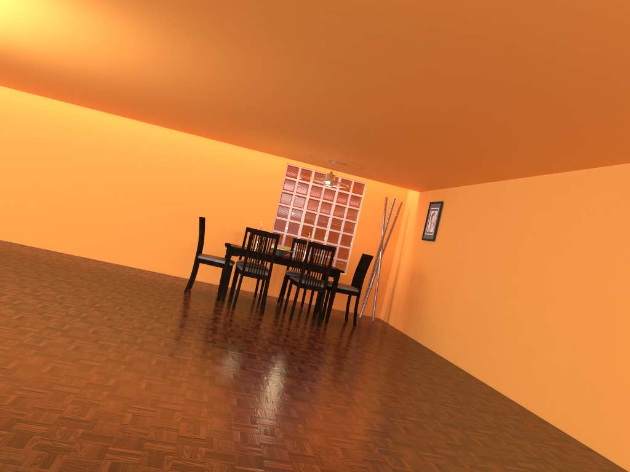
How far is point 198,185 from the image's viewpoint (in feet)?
22.4

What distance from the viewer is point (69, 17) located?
9.84ft

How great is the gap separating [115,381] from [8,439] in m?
0.76

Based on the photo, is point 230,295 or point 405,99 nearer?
point 405,99

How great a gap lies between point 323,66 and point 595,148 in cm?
169

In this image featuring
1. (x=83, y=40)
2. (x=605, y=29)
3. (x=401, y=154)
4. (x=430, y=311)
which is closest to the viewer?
(x=605, y=29)

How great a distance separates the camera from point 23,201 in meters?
6.48

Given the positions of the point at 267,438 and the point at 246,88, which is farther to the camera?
the point at 246,88

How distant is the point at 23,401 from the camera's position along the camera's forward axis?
2009 mm

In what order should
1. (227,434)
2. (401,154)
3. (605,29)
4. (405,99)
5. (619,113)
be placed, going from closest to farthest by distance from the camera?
(605,29), (227,434), (619,113), (405,99), (401,154)

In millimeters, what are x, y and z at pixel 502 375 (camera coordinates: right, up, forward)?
(1441, -1068, 4183)

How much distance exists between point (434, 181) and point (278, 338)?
255 centimetres

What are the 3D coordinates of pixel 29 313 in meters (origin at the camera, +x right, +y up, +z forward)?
(-1.73, -0.47, 3.31)

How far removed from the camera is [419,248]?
21.2 ft

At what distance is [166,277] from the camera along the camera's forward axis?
650 cm

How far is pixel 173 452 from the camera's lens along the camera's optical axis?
1.86 m

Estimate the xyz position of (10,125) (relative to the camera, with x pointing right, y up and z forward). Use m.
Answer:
(-3.59, 1.31, 6.43)

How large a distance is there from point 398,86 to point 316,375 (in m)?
1.79

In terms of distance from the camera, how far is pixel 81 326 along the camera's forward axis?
10.8 feet

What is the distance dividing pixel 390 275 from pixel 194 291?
2.68 m

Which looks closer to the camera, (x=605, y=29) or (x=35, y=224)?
(x=605, y=29)

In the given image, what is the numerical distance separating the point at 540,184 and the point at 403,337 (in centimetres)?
242

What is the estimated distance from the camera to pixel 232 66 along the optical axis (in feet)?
10.6
